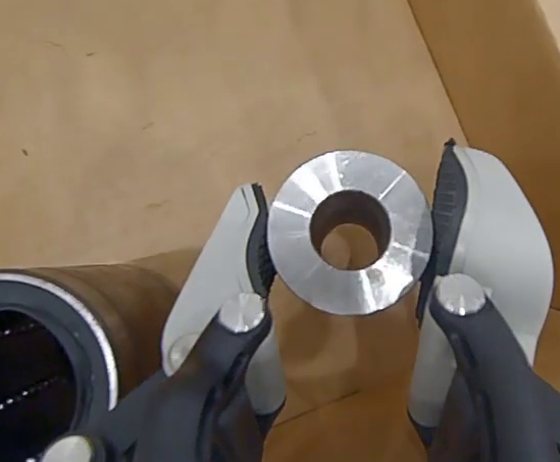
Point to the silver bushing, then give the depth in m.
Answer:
(301, 225), 0.112 m

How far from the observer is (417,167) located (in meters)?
0.17

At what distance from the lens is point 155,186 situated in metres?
0.18

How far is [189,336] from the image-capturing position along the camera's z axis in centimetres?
9.5

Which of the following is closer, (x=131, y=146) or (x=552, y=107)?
(x=552, y=107)

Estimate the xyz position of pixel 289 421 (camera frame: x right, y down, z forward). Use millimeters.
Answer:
(2, 65, 174)

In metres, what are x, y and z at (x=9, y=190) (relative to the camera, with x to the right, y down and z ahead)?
(-0.095, -0.015, 0.187)

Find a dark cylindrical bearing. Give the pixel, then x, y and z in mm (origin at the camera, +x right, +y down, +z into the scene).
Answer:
[4,381], at (-63, 35, 125)

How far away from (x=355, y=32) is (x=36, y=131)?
0.396 ft

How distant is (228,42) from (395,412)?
0.460 ft

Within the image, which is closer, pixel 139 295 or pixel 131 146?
pixel 139 295

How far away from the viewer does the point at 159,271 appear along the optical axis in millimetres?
180

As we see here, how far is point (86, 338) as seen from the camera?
0.11 m

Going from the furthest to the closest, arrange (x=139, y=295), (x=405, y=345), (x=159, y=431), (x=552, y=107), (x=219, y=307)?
(x=405, y=345) → (x=139, y=295) → (x=552, y=107) → (x=219, y=307) → (x=159, y=431)

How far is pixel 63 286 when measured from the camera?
0.11 metres

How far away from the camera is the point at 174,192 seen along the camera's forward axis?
18.3cm

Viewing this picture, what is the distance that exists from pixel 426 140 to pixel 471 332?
10.9 centimetres

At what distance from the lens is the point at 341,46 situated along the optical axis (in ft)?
0.58

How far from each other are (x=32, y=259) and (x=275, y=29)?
11.9 cm
